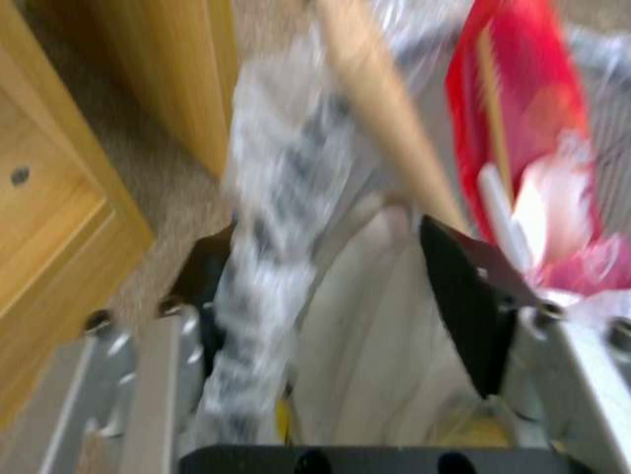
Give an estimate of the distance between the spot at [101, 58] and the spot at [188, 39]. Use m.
About 0.223 metres.
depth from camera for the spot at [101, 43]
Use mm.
It's about 389 millimetres away.
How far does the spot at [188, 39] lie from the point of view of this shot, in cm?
I'd estimate 27.6 centimetres.
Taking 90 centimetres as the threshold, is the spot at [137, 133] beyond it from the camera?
no
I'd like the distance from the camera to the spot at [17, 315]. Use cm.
Close to 25.8 centimetres.
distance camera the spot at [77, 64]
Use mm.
Around 444 millimetres.
